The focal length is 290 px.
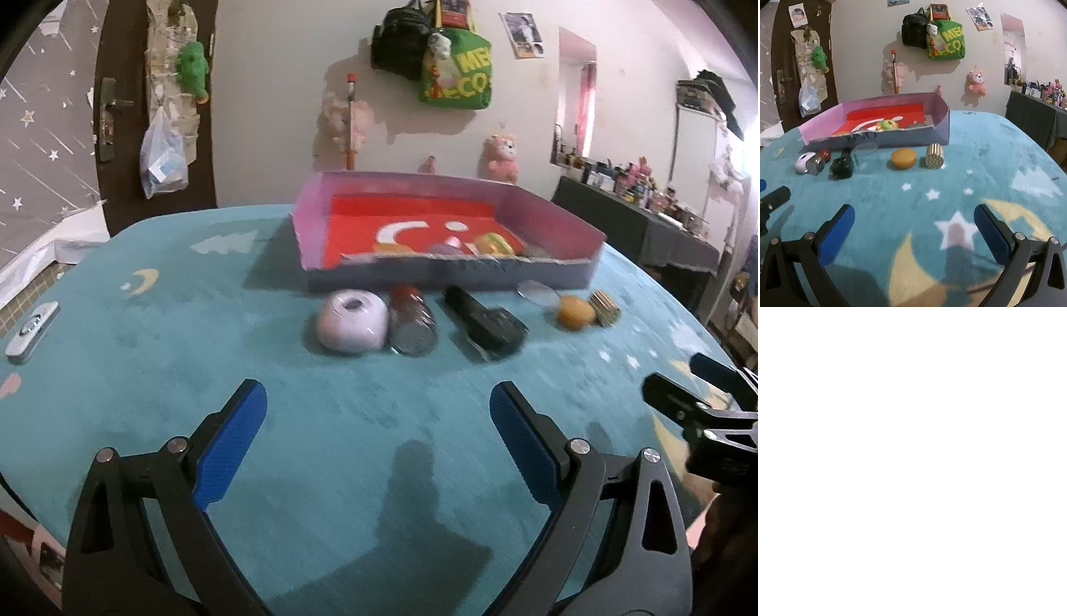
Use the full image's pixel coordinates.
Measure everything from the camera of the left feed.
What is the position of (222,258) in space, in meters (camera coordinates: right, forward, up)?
(-0.174, 0.294, 0.050)

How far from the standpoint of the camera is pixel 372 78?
1.014m

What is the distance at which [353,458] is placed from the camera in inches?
4.87

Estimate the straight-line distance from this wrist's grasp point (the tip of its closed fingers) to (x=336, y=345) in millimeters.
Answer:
51

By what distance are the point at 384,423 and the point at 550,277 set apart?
217 mm

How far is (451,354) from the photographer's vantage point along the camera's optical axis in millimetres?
186

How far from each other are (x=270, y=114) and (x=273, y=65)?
0.840 feet

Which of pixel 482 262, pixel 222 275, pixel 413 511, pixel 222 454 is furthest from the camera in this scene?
pixel 222 275

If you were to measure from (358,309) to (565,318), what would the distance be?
17.4 centimetres

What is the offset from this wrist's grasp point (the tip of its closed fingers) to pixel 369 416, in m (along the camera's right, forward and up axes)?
(-0.003, 0.014, -0.025)

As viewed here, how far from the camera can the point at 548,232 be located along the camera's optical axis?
343mm

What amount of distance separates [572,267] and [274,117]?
52.68 inches

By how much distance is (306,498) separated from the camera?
104mm

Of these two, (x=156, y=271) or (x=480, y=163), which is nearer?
(x=156, y=271)

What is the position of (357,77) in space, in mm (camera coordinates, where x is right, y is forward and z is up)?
(-84, 1008, 995)

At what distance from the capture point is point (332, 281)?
230mm

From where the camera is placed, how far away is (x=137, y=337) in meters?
0.176

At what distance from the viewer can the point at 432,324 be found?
0.180 metres

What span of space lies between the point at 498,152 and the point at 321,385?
1.381 m

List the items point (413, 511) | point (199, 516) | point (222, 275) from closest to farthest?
point (199, 516) < point (413, 511) < point (222, 275)

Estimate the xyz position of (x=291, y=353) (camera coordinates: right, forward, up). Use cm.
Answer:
(-5.4, 18.1, -3.3)

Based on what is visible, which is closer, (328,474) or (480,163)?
(328,474)

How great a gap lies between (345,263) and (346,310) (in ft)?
0.155

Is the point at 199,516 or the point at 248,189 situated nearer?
the point at 199,516

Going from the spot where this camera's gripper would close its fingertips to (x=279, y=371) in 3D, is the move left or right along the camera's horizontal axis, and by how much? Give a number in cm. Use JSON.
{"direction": "left", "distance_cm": 5.8}

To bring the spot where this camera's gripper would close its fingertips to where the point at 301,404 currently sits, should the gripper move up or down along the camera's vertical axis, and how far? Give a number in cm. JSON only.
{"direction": "down", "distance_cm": 2.1}

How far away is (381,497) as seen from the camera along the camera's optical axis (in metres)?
0.108
